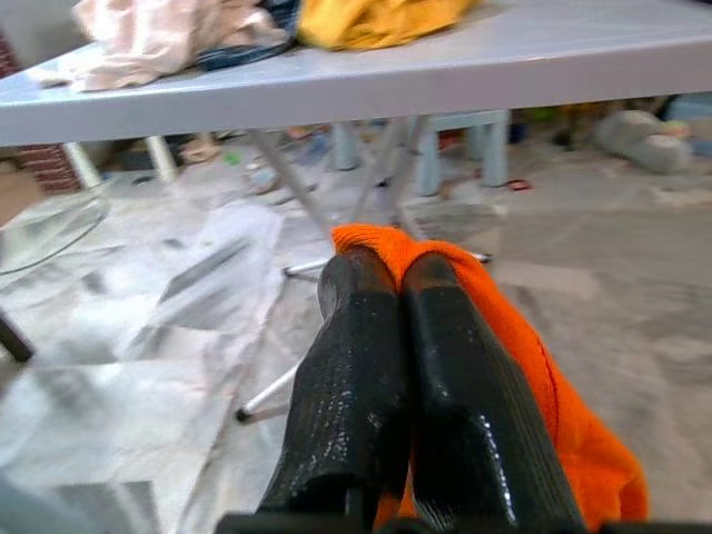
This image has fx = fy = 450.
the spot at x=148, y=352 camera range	118 centimetres
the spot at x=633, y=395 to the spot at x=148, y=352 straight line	114 centimetres
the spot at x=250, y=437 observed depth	95 centimetres
